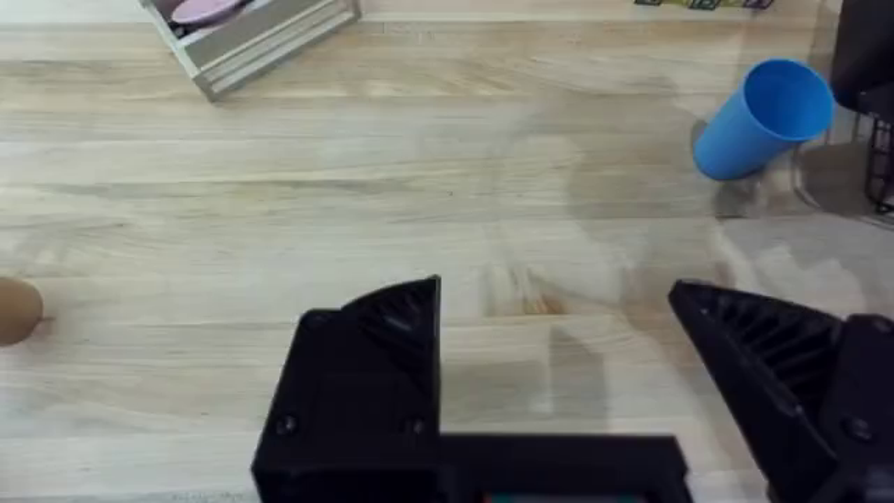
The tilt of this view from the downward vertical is 17 degrees.
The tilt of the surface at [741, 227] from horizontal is 0 degrees.
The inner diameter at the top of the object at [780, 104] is 7.3 centimetres.
